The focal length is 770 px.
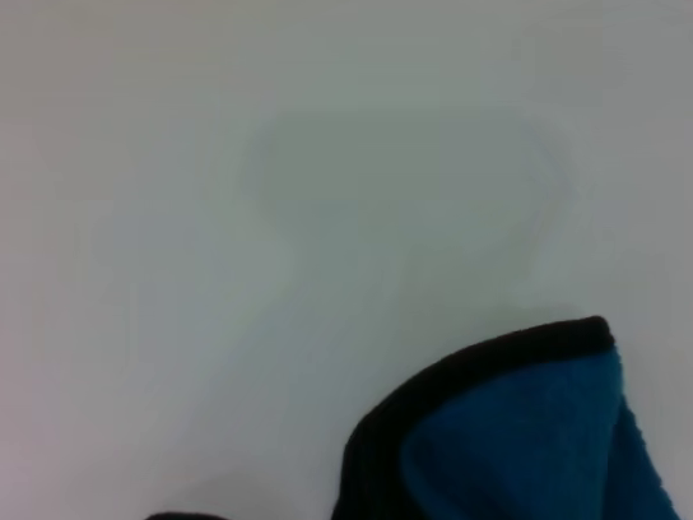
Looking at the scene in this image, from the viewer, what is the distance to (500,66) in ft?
0.972

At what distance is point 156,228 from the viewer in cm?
26.3

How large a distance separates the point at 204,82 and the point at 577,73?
0.143 meters

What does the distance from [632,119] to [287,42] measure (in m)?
0.135

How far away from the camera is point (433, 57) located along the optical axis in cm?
29.7

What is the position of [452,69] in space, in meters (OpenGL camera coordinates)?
(0.041, 0.073, -0.294)

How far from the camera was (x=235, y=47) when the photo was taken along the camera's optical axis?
29.9 centimetres

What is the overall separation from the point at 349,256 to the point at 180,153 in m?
0.070

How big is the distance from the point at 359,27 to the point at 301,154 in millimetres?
59

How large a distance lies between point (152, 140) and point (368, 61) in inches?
3.40

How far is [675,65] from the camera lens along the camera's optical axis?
0.303 meters

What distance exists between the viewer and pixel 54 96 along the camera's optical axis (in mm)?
282

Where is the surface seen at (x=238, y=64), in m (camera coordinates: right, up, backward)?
(-0.041, 0.074, -0.296)

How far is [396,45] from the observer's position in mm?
298

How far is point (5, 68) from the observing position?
28.6 cm

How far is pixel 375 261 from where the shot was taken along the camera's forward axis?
0.266m

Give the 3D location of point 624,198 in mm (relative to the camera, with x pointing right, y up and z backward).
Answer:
(101, 22, -278)

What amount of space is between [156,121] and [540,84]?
0.144 meters
